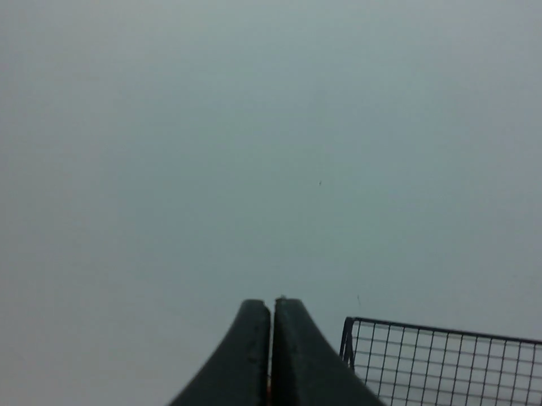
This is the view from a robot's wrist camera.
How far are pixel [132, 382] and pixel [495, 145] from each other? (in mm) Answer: 445 millimetres.
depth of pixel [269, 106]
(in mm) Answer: 506 millimetres.
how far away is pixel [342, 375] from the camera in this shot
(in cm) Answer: 8.2 centimetres.
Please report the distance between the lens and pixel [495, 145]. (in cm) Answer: 52.2 centimetres.
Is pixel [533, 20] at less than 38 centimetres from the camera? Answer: No.
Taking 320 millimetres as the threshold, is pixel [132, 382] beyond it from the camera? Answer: Yes.
